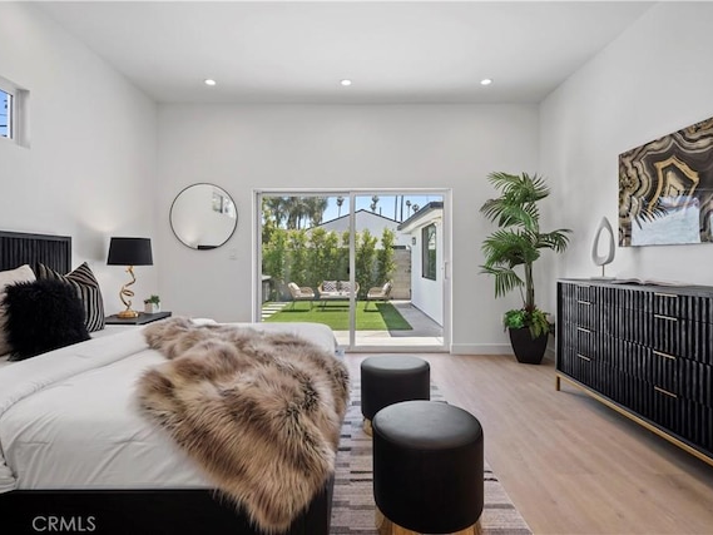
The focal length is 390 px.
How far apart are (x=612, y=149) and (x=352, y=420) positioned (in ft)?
10.4

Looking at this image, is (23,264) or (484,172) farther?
(484,172)

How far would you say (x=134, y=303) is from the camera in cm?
424

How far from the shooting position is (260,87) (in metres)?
4.25

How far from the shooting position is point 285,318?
197 inches

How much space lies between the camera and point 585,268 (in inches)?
152

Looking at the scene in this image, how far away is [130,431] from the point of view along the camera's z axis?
128 centimetres

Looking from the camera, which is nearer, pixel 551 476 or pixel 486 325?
pixel 551 476

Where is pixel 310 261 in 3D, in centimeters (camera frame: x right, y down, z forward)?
(-59, -8, 494)

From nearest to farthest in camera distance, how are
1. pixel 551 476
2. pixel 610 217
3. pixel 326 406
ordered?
pixel 326 406
pixel 551 476
pixel 610 217

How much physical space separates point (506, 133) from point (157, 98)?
4163 mm

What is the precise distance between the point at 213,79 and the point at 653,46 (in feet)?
12.8

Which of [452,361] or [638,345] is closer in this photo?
[638,345]

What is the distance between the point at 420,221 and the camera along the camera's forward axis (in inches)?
195

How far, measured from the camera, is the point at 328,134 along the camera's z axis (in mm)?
4725

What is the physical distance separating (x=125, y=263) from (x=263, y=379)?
8.78 ft

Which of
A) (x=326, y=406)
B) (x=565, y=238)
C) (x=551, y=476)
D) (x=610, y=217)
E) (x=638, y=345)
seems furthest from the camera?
(x=565, y=238)

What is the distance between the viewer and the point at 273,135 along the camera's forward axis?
4.72 m

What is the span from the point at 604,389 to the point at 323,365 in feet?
7.05

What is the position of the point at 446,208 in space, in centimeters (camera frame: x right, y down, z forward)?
(112, -73, 486)

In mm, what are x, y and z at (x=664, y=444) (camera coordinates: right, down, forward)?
(1915, 1098, 2441)

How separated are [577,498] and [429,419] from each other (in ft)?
3.08

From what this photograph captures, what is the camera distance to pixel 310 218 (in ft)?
16.1
